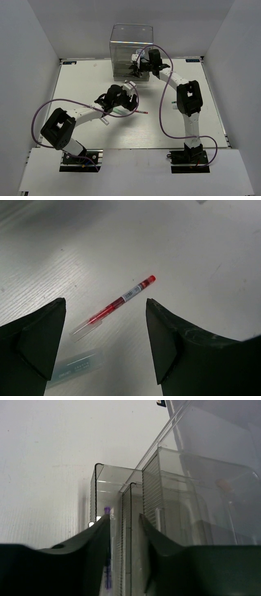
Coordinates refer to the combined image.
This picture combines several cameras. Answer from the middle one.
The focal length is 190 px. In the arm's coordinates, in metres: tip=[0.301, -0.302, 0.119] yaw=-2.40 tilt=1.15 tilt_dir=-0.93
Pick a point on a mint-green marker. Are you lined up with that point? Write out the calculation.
Mint-green marker: pixel (74, 364)
Spot straight below the gripper: (89, 314)
Error right in the image ≈ -0.017 m
Error up in the image ≈ -0.062 m
Image right, in the arm's axes = (cos(yaw), sin(yaw)) = (cos(-2.40), sin(-2.40)) = (-0.737, -0.675)
Image up, in the arm's axes = (-sin(yaw), cos(yaw)) = (0.675, -0.737)
Move = error right * image right + error up * image up = -0.017 * (-0.737, -0.675) + (-0.062) * (0.675, -0.737) = (-0.029, 0.057) m
Target = tip + move = (0.301, -0.302) + (-0.029, 0.057) = (0.272, -0.245) m
Distance to move = sqrt((-0.029)^2 + 0.057^2) = 0.064 m
Lined up (within 0.02 m)? 0.064 >= 0.02, so no
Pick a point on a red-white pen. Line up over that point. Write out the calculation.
Red-white pen: pixel (125, 299)
Spot straight below the gripper: (89, 314)
Error right in the image ≈ 0.047 m
Error up in the image ≈ 0.020 m
Image right, in the arm's axes = (cos(yaw), sin(yaw)) = (cos(-2.40), sin(-2.40)) = (-0.737, -0.675)
Image up, in the arm's axes = (-sin(yaw), cos(yaw)) = (0.675, -0.737)
Move = error right * image right + error up * image up = 0.047 * (-0.737, -0.675) + 0.020 * (0.675, -0.737) = (-0.021, -0.046) m
Target = tip + move = (0.301, -0.302) + (-0.021, -0.046) = (0.280, -0.348) m
Distance to move = sqrt((-0.021)^2 + (-0.046)^2) = 0.051 m
Already lined up (within 0.02 m)? 0.051 >= 0.02, so no
